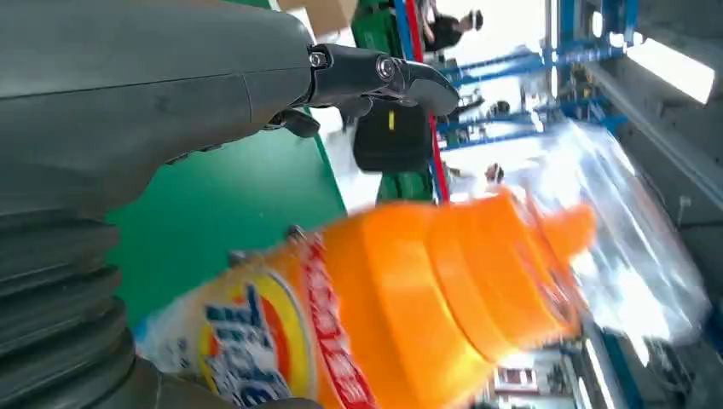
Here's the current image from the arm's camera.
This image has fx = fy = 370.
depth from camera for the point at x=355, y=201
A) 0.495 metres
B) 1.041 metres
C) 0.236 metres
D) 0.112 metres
B
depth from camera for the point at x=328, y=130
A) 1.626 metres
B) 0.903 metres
B
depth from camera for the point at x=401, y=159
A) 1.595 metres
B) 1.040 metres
B
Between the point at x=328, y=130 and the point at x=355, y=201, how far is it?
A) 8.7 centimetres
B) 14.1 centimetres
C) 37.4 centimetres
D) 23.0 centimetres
D
